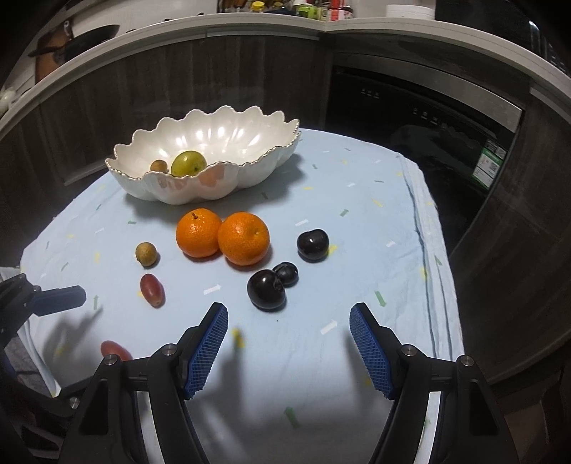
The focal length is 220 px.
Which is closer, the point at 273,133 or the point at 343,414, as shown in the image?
the point at 343,414

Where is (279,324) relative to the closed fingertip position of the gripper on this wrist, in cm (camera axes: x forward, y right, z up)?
(2.2, -0.7, -2.0)

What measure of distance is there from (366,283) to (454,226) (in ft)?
1.118

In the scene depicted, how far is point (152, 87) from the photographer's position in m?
0.417

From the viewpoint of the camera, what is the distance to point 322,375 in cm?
12.5

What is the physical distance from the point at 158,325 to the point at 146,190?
0.451ft

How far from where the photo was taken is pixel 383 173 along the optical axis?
1.043ft

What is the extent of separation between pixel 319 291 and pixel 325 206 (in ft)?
0.382

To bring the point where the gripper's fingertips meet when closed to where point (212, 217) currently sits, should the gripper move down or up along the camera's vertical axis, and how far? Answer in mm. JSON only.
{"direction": "up", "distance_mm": 62}

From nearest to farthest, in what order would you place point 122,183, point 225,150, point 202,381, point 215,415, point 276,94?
point 202,381 → point 215,415 → point 122,183 → point 225,150 → point 276,94

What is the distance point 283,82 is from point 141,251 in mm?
673

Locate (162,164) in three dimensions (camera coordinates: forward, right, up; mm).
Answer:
(274, -186, 122)

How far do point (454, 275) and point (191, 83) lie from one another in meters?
0.839

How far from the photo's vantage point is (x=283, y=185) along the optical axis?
0.924 ft

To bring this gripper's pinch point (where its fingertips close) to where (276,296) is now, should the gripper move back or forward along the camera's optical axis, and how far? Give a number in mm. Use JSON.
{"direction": "forward", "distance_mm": 21}

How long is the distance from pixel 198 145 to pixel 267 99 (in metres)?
0.391

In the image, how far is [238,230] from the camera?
16.9 centimetres

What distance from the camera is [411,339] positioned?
0.454ft

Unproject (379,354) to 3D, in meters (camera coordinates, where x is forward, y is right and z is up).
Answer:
(0.074, 0.036, -0.043)

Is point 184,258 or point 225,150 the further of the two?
point 225,150

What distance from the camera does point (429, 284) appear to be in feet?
0.570

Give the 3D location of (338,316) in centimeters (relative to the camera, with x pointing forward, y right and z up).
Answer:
(15.6, 3.8, -5.3)

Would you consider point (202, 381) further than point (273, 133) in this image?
No

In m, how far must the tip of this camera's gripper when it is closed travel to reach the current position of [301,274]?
0.056

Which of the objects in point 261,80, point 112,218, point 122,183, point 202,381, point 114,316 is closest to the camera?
point 202,381

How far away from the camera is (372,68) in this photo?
1.309ft

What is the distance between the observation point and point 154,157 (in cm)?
30.5
